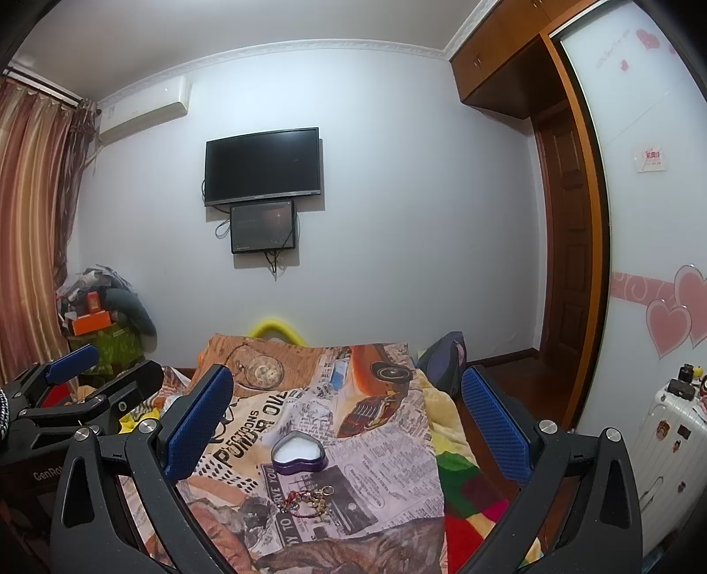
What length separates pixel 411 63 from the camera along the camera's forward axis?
1463 mm

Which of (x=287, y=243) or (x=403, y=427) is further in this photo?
(x=287, y=243)

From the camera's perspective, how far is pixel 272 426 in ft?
1.755

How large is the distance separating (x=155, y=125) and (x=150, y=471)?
2.273 m

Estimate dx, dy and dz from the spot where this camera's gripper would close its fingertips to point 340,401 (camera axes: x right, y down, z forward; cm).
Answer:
(-1.4, 23.1, 50.8)

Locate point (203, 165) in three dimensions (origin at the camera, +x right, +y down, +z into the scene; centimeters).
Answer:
(-92.2, -82.9, 146.9)

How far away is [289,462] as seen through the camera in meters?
0.408

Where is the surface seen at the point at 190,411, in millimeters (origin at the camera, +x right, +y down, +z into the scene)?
(-55, 42, 79)

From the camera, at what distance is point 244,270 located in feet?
5.259

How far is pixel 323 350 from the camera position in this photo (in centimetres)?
113.5

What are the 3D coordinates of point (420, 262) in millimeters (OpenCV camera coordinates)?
(483, -192, 1695)

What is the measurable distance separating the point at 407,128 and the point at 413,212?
0.595 metres

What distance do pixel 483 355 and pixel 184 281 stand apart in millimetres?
2192

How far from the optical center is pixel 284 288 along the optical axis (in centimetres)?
164.3

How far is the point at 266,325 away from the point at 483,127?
2.095 meters

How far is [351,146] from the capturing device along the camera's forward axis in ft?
5.062

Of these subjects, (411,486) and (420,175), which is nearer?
(411,486)

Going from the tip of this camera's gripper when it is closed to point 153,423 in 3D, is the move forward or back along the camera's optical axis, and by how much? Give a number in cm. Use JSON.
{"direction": "back", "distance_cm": 6.2}

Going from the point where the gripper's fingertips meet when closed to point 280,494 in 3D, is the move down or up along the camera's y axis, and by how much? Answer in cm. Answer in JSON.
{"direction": "down", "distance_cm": 29.6}

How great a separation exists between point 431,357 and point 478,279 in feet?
2.140

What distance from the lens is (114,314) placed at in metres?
1.271

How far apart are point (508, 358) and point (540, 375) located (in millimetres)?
329

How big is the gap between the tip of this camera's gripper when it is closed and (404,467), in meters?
0.400

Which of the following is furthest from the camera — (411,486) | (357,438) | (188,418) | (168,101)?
(168,101)

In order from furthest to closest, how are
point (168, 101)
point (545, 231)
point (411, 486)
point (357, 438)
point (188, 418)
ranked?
point (545, 231), point (168, 101), point (357, 438), point (411, 486), point (188, 418)

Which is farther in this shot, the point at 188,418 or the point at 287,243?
the point at 287,243

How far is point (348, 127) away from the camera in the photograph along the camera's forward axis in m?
1.521
